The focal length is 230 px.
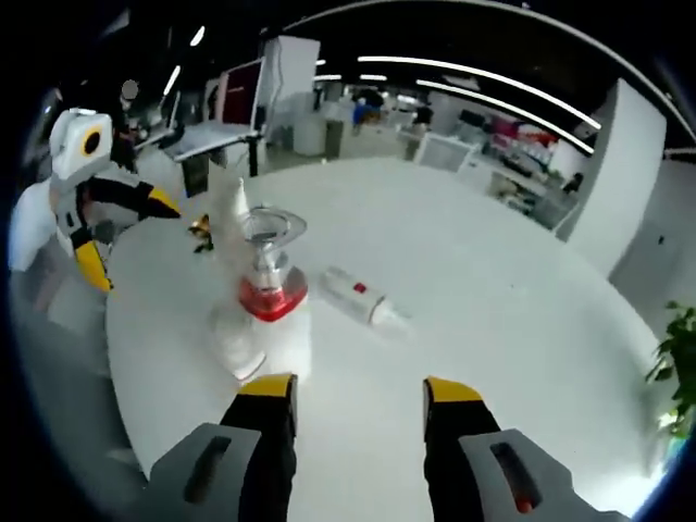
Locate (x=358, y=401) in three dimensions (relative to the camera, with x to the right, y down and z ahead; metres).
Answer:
(-0.004, 0.126, 0.199)

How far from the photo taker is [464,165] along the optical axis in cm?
165.0

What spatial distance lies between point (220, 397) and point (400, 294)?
0.860 feet

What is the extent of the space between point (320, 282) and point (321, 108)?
138.47 inches

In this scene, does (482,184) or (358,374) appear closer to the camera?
(358,374)

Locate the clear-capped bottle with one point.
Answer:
(271, 272)

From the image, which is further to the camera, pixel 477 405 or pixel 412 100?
pixel 412 100

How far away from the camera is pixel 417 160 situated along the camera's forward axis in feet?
5.20

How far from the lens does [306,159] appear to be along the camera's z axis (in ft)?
10.16

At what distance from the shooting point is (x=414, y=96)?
3125 mm

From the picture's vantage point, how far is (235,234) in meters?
0.12

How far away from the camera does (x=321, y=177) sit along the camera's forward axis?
0.64m

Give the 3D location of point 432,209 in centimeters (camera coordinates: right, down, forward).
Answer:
(18.7, -16.7, 58.0)

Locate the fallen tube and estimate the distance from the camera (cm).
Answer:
(363, 300), 26.7 cm

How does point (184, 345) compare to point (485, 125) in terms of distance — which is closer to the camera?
point (184, 345)

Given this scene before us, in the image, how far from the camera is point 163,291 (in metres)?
0.24

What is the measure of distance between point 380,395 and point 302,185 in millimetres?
540

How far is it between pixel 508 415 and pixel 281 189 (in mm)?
637

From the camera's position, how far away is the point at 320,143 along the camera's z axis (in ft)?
10.07
